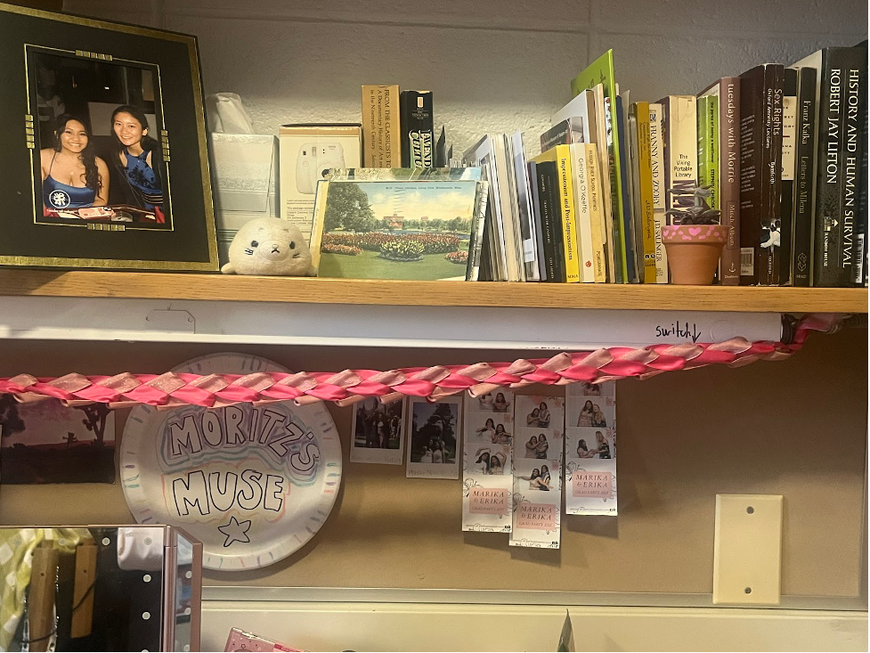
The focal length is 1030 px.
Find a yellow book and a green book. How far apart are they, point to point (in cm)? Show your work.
Yellow book: at (646, 193), depth ≈ 96.5 cm
Green book: at (613, 135), depth ≈ 93.4 cm
Offset in the image plane ≈ 6.0 cm
Depth offset = 96.5 - 93.4 = 3.1 cm
Straight-line distance = √(offset in the image plane² + depth offset²) = √(6.0² + 3.1²) = 6.8 cm
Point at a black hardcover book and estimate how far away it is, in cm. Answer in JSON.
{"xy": [865, 173], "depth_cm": 94.1}
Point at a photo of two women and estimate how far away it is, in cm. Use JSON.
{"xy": [98, 142], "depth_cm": 90.5}
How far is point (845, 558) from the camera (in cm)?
108.9
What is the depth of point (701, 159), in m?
0.964
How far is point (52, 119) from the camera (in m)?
0.894
